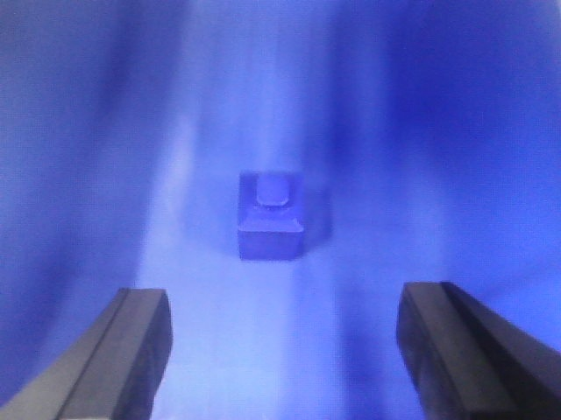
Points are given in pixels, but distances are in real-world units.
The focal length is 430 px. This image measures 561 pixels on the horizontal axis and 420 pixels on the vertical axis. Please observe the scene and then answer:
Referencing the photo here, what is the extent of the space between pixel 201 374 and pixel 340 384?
0.342ft

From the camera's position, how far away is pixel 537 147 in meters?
0.266

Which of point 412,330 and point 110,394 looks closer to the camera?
point 110,394

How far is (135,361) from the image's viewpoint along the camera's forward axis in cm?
8.5

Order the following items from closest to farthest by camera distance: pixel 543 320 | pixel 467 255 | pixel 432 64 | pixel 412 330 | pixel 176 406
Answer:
1. pixel 412 330
2. pixel 543 320
3. pixel 176 406
4. pixel 467 255
5. pixel 432 64

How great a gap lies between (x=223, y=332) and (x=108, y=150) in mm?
199

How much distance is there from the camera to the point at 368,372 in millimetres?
334

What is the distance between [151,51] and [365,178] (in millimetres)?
266

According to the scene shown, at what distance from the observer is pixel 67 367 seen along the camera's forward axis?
0.080 metres

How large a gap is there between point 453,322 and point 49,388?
7.9 centimetres

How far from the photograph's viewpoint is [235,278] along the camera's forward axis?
1.180 ft

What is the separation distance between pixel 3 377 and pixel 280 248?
20.2 centimetres

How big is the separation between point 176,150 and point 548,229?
1.014ft

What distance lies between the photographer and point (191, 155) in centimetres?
41.5

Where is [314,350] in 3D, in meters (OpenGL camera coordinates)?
(0.026, -0.120, -0.339)

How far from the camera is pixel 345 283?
367mm

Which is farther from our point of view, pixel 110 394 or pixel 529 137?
pixel 529 137

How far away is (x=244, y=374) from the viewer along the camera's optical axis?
32.7cm

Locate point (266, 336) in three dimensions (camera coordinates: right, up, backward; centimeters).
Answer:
(-1.2, -11.0, -34.1)

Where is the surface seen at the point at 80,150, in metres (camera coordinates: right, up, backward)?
(-0.175, 0.041, -0.380)

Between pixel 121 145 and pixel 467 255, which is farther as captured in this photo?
pixel 121 145

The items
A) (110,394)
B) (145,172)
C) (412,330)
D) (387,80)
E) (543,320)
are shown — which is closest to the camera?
(110,394)

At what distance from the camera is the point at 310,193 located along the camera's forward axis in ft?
1.334
